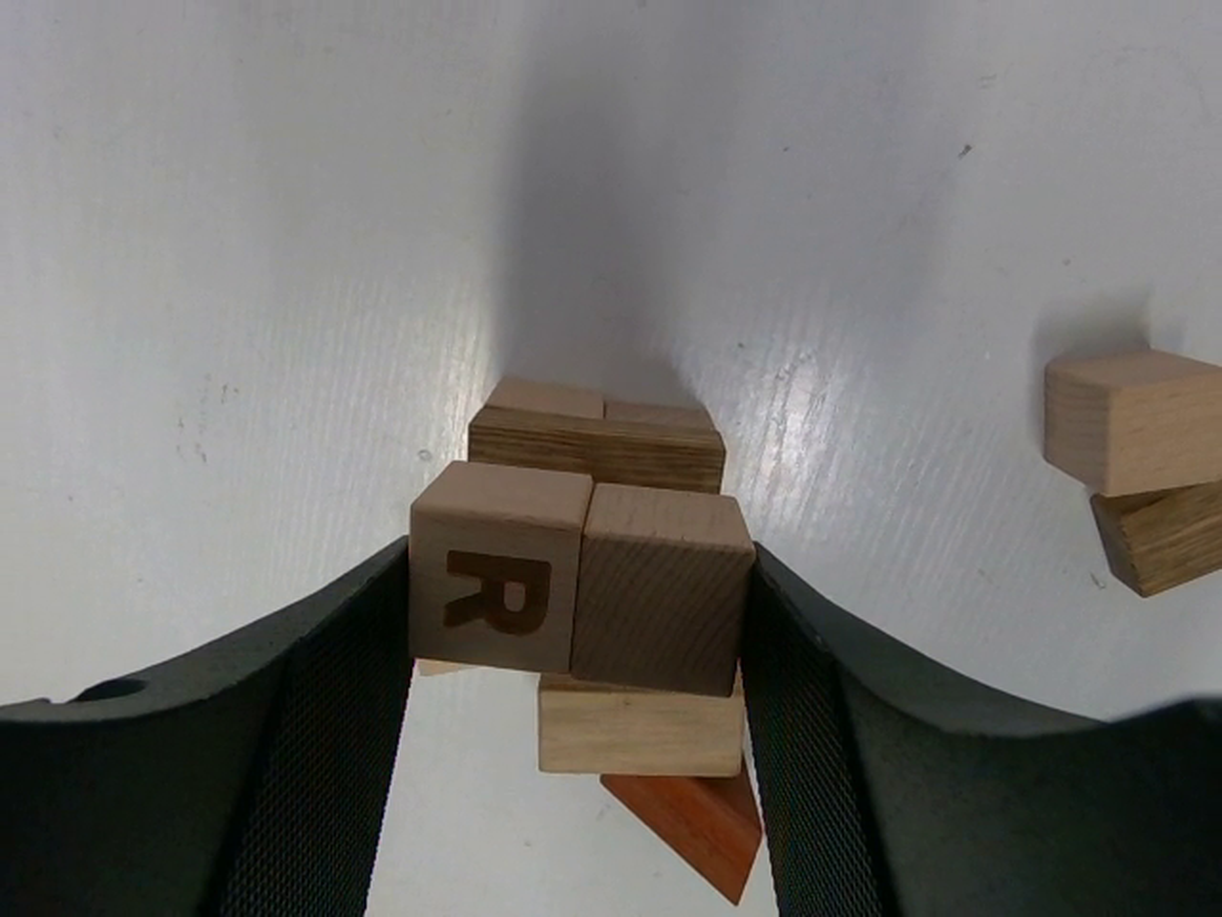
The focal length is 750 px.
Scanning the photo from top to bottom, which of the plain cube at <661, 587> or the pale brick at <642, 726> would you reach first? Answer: the plain cube
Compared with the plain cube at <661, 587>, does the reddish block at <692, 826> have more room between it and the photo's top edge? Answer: yes
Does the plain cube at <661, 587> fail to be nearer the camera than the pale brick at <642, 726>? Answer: no
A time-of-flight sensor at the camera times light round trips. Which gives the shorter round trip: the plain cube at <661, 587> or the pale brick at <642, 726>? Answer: the plain cube
